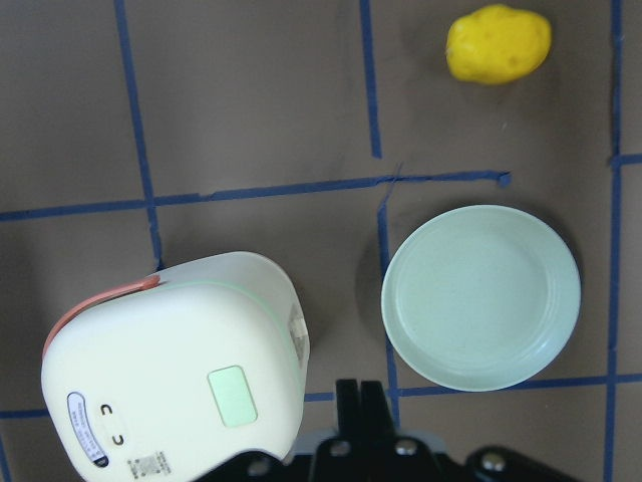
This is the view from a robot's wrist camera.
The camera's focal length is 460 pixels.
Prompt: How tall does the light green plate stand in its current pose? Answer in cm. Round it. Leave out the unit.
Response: 2

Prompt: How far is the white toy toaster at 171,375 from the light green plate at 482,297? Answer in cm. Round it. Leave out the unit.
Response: 32

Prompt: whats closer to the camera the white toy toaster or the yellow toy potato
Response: white toy toaster

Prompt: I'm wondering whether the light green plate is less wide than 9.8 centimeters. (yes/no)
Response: no

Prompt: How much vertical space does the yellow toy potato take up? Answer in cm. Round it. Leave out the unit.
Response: 5

